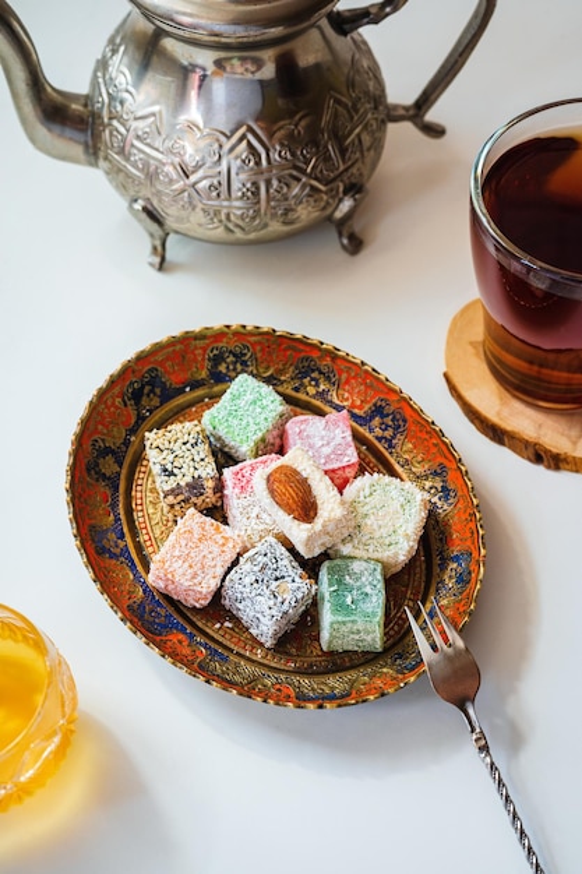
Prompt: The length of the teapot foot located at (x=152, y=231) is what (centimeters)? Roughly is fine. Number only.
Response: 3

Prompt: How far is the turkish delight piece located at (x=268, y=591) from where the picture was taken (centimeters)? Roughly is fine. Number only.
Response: 56

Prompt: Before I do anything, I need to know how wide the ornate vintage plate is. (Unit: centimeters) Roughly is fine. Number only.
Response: 14

